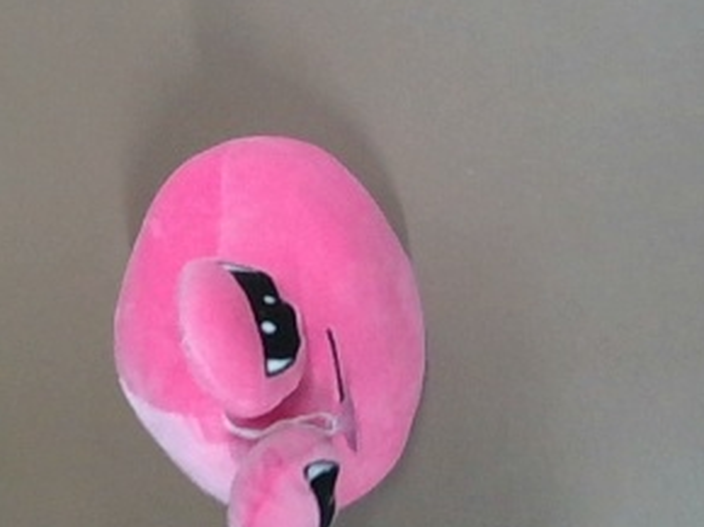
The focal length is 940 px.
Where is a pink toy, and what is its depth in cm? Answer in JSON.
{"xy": [265, 326], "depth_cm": 33.9}
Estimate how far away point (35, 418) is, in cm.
58.1
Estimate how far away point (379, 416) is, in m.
0.421
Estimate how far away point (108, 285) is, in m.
0.552
